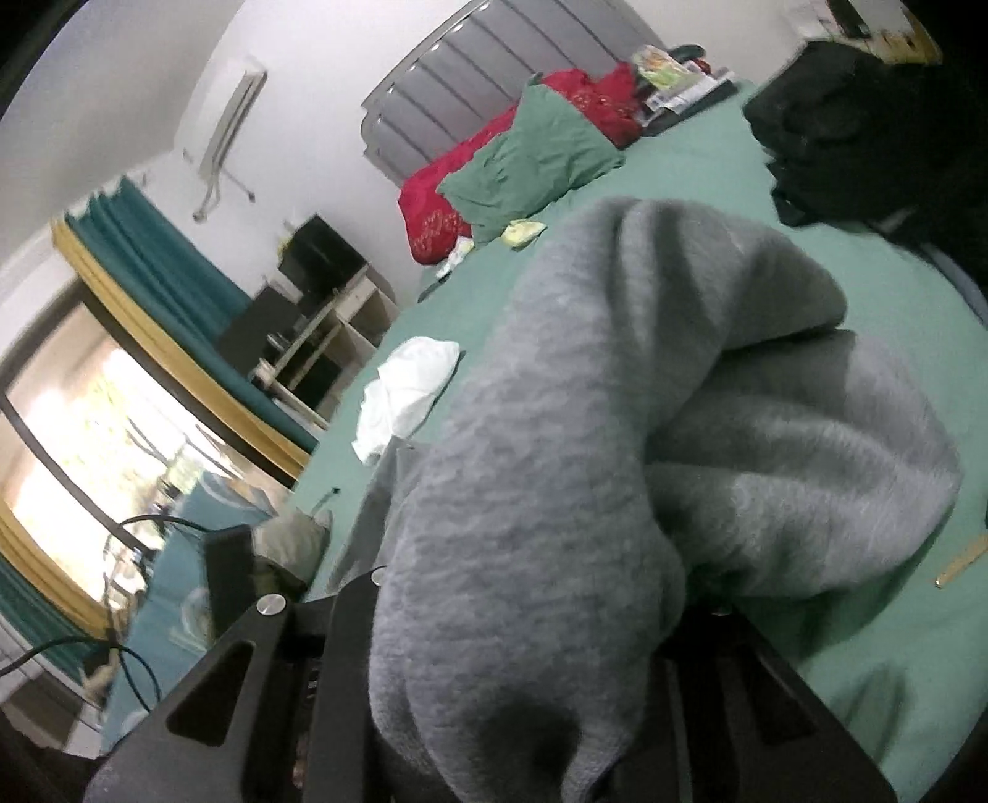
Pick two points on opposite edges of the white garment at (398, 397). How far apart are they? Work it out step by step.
Real size ≈ 23.8 cm
Opposite edges: (359, 458), (436, 340)
Apparent size = √((436 − 359)² + (458 − 340)²) = 141 px
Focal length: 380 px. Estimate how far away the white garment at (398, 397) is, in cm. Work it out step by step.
Depth = focal length × real size ÷ apparent size = 380 × 23.8 ÷ 141 = 64.1 cm
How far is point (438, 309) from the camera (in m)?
1.02
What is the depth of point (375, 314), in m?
2.03
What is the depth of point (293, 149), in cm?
149.1
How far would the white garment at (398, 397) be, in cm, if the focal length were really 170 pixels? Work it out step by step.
Depth = focal length × real size ÷ apparent size = 170 × 23.8 ÷ 141 = 28.7 cm
